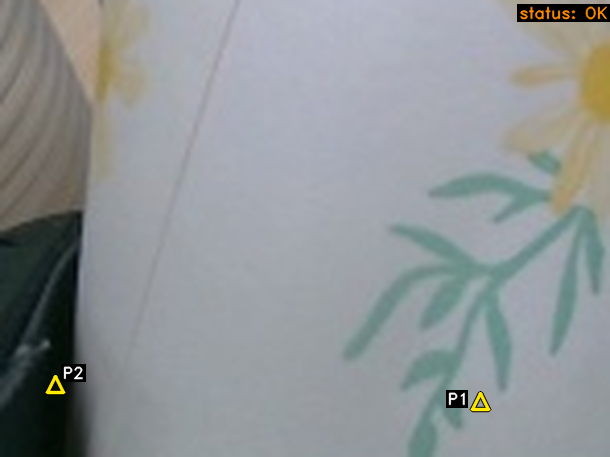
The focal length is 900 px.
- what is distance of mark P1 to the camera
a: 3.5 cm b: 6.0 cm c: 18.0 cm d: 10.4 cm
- b
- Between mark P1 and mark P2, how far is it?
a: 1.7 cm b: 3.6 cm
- b
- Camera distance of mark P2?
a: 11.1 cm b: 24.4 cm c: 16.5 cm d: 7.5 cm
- d
